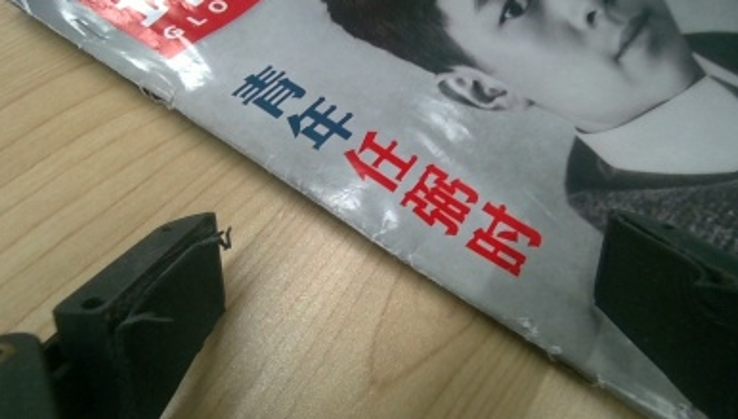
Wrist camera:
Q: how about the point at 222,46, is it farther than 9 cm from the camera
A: yes
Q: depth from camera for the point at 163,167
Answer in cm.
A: 11.5 cm
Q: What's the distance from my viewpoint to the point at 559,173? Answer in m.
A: 0.121 m
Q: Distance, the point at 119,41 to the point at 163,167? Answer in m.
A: 0.049 m
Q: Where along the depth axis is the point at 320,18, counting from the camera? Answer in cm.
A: 14.2 cm
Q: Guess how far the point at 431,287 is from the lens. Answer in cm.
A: 10.5 cm
